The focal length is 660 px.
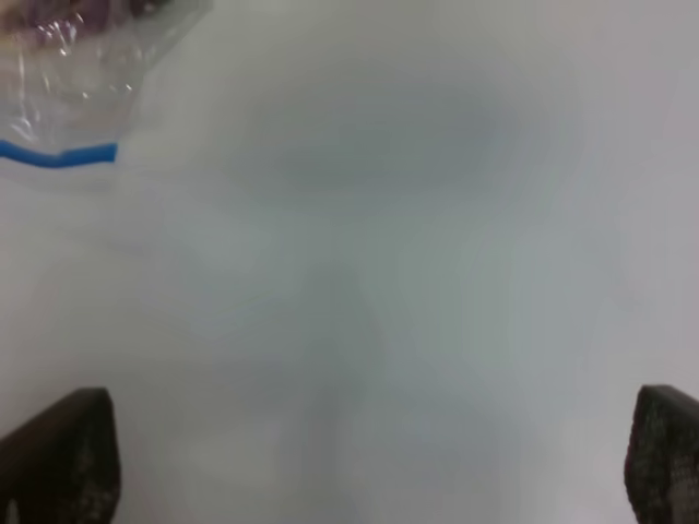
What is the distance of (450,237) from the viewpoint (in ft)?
1.108

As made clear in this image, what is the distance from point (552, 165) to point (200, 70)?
20.5 cm

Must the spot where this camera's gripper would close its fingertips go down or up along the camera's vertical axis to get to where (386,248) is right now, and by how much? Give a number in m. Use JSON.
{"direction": "up", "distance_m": 0.040}

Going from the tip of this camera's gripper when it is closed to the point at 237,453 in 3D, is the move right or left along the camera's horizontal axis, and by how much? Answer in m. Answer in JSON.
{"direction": "left", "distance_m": 0.057}

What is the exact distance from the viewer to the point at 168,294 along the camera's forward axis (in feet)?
1.135

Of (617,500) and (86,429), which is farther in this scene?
(617,500)

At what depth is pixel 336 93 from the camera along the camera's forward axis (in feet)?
1.212

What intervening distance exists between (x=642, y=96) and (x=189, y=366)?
273 mm

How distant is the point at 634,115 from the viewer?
34.6 cm

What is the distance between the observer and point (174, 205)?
36.1 centimetres

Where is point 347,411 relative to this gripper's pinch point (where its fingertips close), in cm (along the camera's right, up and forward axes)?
(-0.5, -3.9, 19.7)

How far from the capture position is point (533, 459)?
0.300 metres

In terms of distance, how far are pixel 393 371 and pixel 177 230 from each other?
139mm

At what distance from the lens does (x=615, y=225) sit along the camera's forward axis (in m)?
0.330

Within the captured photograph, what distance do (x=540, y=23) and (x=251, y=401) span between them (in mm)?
257

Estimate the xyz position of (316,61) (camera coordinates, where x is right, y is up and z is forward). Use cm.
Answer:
(-1.8, 11.7, 37.7)

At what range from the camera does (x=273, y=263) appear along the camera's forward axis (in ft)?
1.129

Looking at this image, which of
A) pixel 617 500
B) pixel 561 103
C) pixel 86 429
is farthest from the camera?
pixel 561 103

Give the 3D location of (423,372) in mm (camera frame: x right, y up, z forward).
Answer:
(37, -52, 318)

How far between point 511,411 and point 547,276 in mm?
69

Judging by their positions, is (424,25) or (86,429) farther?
(424,25)

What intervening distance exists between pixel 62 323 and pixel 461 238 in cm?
21.2

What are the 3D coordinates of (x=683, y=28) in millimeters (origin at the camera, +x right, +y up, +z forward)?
(181, 128, 357)

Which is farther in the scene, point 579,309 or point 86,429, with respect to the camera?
point 579,309

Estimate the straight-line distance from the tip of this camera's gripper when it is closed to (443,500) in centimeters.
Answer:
19.8

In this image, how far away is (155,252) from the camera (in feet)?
1.160

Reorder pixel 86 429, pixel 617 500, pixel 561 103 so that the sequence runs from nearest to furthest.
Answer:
pixel 86 429 → pixel 617 500 → pixel 561 103
